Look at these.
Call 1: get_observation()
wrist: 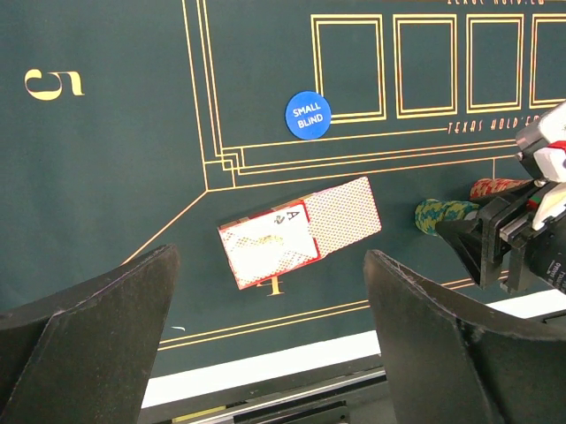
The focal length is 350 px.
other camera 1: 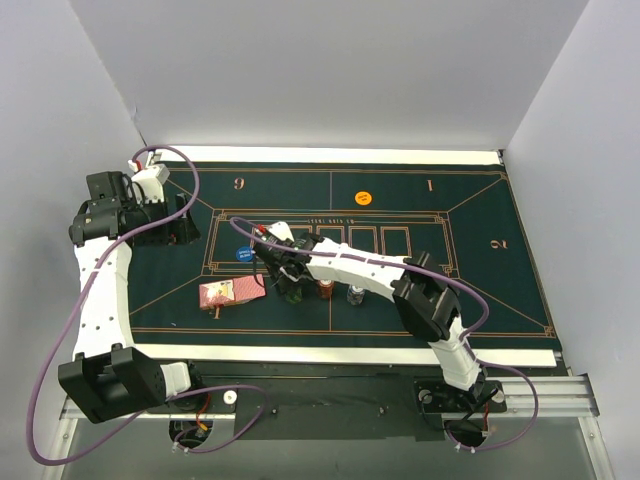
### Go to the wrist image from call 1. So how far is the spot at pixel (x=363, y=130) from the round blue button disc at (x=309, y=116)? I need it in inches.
2.5 inches.

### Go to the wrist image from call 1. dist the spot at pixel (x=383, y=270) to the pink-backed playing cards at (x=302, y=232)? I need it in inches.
9.1 inches.

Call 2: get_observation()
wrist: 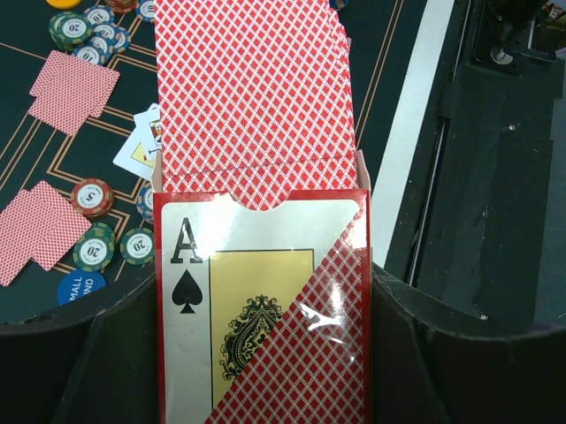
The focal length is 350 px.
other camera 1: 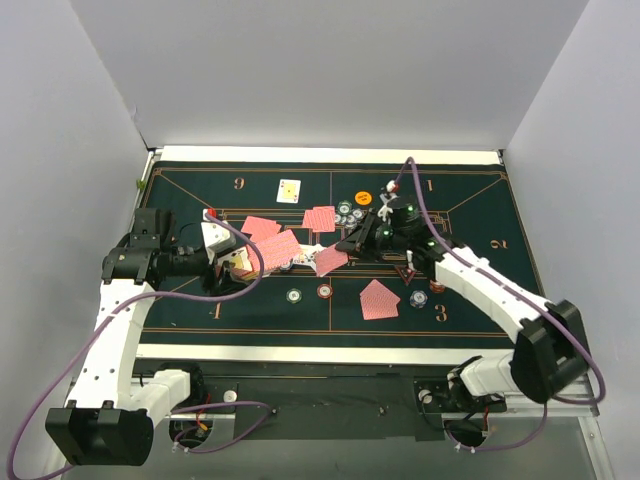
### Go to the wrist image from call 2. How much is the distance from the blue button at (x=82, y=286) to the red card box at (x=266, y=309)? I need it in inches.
12.6 inches.

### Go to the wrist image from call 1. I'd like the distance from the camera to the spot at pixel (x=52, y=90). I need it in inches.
11.9 inches.

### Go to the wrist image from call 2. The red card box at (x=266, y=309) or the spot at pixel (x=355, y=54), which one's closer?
The red card box at (x=266, y=309).

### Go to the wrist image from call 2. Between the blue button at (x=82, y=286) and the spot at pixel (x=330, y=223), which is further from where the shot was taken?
The blue button at (x=82, y=286).

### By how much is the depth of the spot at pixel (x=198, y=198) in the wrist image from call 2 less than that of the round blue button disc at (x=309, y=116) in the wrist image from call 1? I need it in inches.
10.0 inches.

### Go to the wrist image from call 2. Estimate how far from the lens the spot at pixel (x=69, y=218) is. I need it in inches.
14.3 inches.

